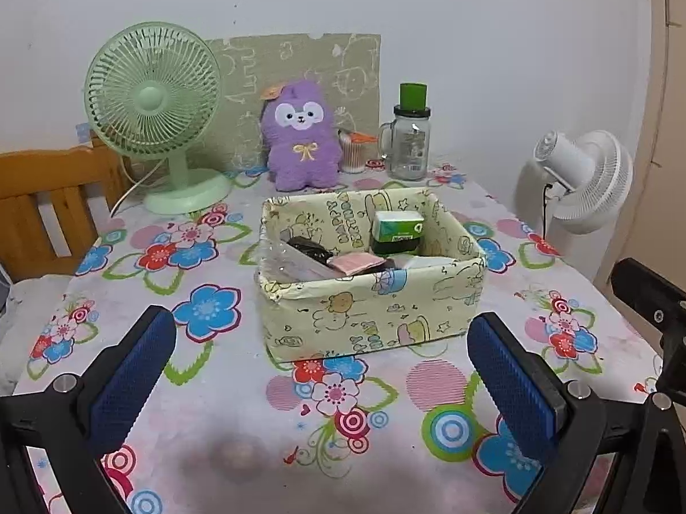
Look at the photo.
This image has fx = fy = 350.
From the image, the width of the purple plush toy is estimated at 13 centimetres.
A straight line from the green lid @ (413,94) to the purple plush toy @ (304,151) would be 23 centimetres long.
